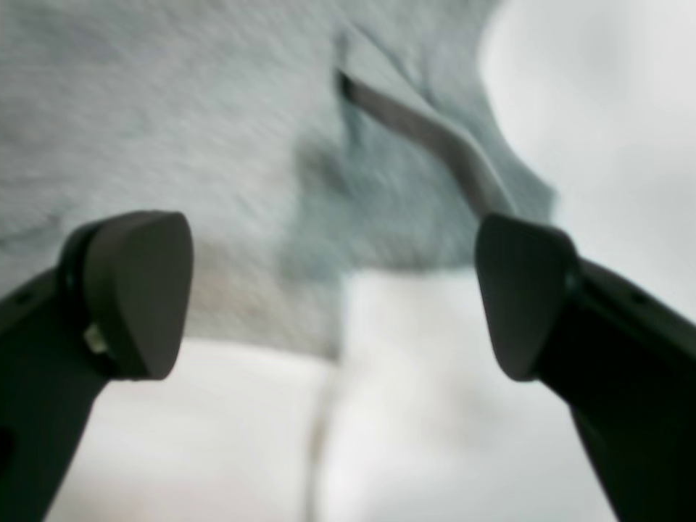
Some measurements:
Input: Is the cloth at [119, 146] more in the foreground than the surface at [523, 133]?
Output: no
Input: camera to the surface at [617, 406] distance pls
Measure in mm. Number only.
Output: 62
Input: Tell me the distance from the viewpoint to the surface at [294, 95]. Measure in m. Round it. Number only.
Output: 0.22
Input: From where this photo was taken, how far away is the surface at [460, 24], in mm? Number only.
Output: 206
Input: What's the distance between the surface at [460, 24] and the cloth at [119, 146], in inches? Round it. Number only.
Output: 8
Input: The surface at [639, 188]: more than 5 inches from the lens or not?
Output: yes
